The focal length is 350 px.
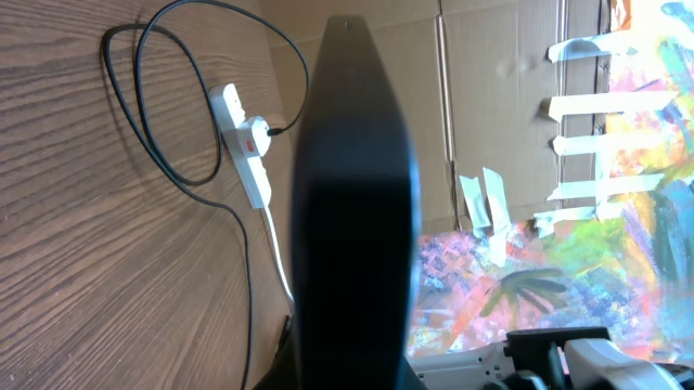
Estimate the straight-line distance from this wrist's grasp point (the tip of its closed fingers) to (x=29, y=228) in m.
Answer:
0.227

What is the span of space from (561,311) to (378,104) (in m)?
1.433

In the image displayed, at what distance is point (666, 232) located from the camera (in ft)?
3.651

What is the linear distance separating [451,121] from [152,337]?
0.881 m

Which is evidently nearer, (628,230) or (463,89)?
(463,89)

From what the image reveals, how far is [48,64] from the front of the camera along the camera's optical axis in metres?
0.244

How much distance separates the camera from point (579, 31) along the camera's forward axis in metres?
0.897

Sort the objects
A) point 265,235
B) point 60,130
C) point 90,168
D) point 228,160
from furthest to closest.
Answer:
point 265,235, point 228,160, point 90,168, point 60,130

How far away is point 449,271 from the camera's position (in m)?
1.158

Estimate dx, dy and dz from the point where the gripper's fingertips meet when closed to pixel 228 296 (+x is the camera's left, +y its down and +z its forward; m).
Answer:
(0.156, 0.098, 0.366)

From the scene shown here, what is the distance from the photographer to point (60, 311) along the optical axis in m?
0.224

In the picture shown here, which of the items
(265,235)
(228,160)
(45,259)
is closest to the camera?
(45,259)

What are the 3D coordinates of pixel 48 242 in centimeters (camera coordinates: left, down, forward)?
(19.2, 3.0, 22.3)

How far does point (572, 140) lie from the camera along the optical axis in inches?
39.41

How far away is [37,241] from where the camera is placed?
217 millimetres

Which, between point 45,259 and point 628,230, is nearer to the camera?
point 45,259

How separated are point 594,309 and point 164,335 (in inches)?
54.58

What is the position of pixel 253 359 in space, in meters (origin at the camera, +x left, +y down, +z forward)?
(0.136, 0.234, 0.503)

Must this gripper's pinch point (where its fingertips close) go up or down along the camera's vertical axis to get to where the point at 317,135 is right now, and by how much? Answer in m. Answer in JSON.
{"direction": "up", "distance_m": 0.042}

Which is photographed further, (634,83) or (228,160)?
(634,83)

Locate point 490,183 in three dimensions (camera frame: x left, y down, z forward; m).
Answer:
(-0.425, -0.037, 1.048)

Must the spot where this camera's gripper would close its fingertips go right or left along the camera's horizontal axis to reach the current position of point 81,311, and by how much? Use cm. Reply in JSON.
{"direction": "left", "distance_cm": 18.2}

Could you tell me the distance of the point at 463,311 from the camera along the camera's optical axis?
47.76 inches

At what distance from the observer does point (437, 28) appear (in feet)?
2.938

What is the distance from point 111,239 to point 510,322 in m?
1.286

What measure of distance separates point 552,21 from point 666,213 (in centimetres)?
72.0

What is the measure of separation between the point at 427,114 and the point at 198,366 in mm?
820
